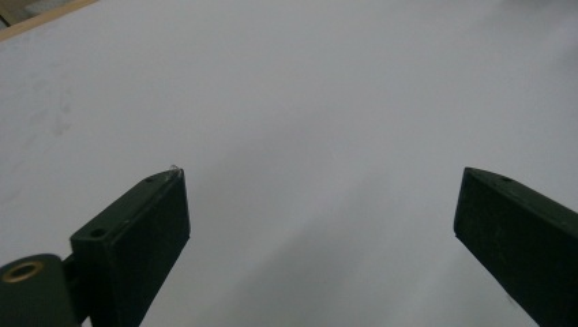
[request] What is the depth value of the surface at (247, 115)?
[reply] The surface at (247, 115) sits about 0.203m away.
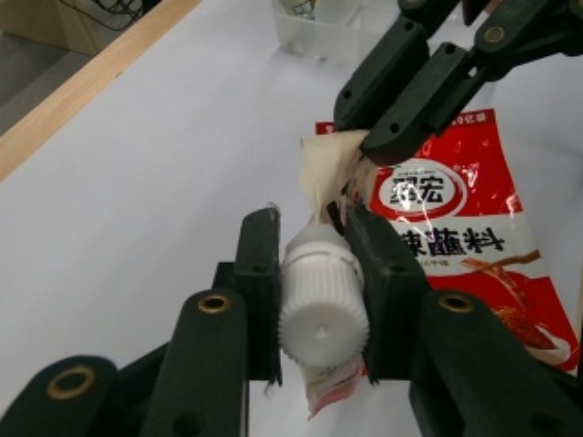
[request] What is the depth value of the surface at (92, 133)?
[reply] The surface at (92, 133) sits about 0.407m away.
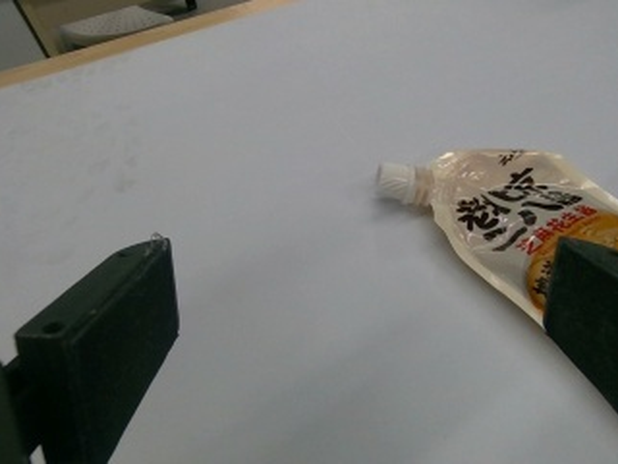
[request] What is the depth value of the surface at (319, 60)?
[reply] The surface at (319, 60) sits about 0.332m away.
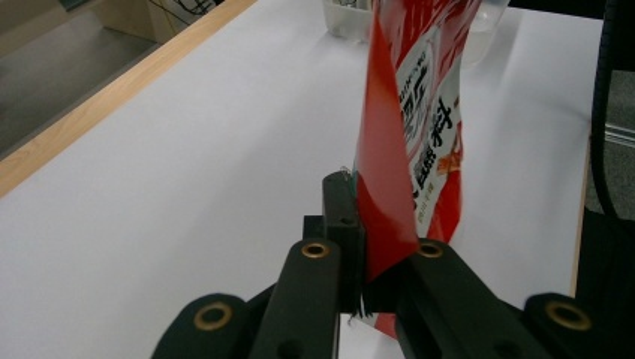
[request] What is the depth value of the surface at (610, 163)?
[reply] The surface at (610, 163) sits about 1.037m away.
